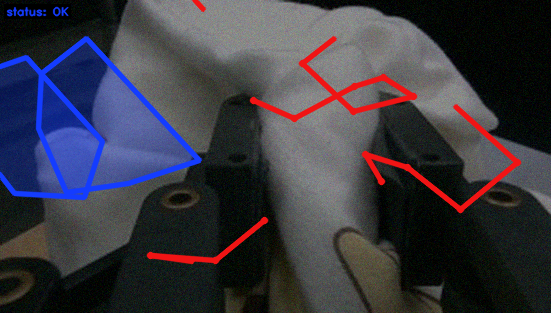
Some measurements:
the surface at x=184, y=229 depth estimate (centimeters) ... 7
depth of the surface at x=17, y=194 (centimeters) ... 156
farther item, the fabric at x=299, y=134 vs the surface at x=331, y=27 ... surface at x=331, y=27
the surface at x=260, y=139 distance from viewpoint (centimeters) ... 10
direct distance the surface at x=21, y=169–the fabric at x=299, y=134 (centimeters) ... 185
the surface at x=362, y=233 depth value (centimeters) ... 9
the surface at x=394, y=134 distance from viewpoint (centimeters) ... 9
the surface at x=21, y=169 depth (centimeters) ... 167
